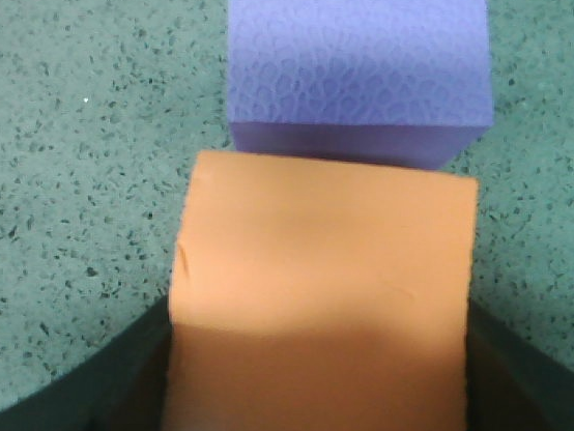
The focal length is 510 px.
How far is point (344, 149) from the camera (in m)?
0.13
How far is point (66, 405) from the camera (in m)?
0.07
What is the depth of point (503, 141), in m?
0.18
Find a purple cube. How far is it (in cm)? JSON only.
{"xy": [364, 73], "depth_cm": 11.6}
